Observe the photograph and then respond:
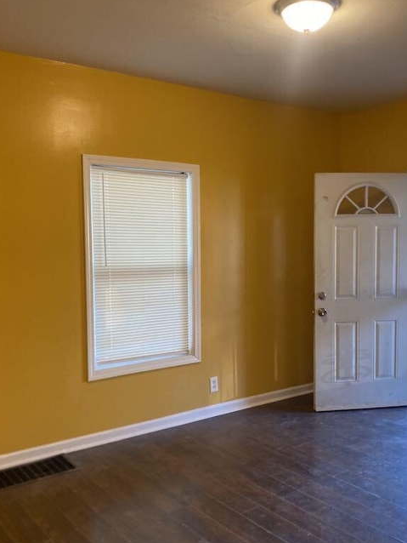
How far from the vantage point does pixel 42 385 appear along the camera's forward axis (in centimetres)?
354

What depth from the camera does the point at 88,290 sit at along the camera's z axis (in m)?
3.71

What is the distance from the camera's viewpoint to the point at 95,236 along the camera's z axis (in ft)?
12.4

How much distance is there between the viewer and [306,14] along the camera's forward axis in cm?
267

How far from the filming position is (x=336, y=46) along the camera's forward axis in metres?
3.33

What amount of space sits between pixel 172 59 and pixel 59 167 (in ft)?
3.36

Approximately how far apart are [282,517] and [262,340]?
2071 mm

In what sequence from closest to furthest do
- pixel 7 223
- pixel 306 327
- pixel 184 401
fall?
pixel 7 223
pixel 184 401
pixel 306 327

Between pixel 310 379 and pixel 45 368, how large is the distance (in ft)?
8.66

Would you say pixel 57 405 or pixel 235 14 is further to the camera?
pixel 57 405

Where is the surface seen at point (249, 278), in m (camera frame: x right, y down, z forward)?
(0.40, 0.06, 4.63)

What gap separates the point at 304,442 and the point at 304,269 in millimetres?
1767

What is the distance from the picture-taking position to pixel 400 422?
13.8 feet

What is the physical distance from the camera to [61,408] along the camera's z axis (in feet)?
11.9

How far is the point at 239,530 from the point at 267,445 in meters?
1.13

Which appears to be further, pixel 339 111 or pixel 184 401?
pixel 339 111

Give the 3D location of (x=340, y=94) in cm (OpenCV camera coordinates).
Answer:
(113, -146, 445)

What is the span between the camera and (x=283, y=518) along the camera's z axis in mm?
2769

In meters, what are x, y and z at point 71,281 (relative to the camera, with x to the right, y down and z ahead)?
(-0.90, 0.07, 3.64)

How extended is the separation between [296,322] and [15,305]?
2619 mm

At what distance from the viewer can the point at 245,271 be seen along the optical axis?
4.60m

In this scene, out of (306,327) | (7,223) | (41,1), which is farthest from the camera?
(306,327)
